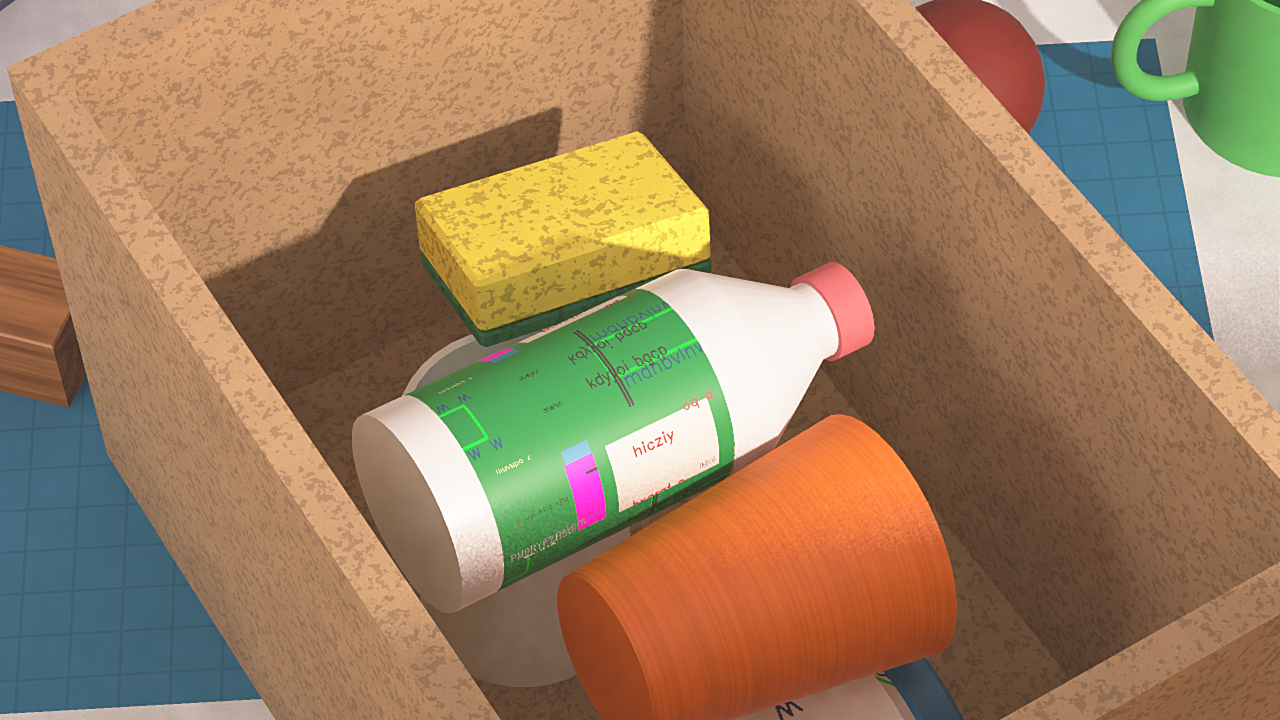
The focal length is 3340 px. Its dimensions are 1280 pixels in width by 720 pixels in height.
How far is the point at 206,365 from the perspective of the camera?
1003mm

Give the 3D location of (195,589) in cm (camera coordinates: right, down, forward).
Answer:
(-16.1, 8.3, 121.0)

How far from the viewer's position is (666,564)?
1022 mm

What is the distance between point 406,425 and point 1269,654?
0.878 feet

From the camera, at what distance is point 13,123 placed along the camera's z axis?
1348 millimetres

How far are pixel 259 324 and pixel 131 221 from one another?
0.621ft

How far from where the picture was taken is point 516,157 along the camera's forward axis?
1234 mm

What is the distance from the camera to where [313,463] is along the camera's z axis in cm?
98.1

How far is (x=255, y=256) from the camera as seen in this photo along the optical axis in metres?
1.191

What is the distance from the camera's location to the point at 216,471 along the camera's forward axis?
41.95 inches

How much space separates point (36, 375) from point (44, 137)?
201mm

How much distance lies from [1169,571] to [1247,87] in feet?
0.937

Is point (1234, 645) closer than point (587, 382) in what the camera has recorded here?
Yes

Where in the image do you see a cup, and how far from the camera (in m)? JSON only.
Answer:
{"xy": [765, 586], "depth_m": 1.021}

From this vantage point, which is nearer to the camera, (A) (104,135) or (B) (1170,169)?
(A) (104,135)

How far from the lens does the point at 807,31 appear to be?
3.712 ft

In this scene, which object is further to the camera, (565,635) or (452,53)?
(452,53)

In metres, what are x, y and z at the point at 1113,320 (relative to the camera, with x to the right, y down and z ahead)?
(0.145, -0.012, 1.022)
